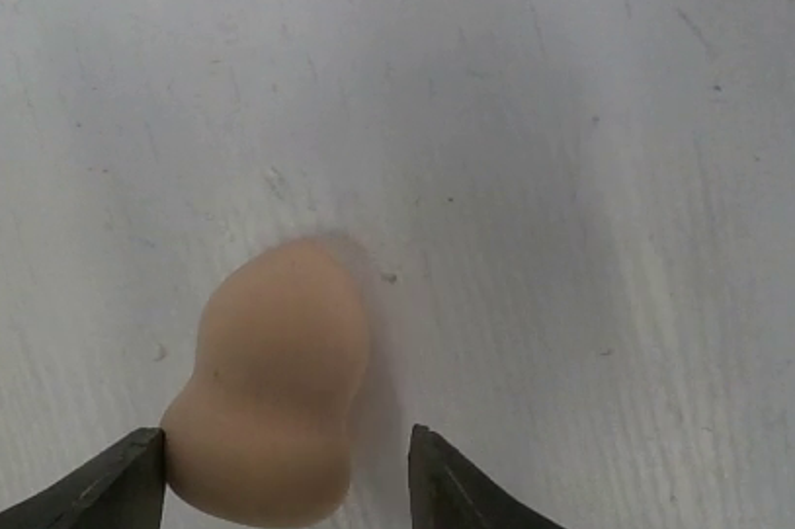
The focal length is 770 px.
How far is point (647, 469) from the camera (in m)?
0.15
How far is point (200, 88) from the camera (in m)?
0.16
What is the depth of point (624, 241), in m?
0.14
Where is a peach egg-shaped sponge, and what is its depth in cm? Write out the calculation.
Pixel: (270, 397)
Opposite edges: (243, 523), (291, 240)
Span in the image = √((291 − 243)² + (523 − 240)²) = 287 px
Real span ≈ 5.7 cm
Depth = focal length × real span ÷ span in the image = 770 × 5.7 ÷ 287 = 15.3 cm
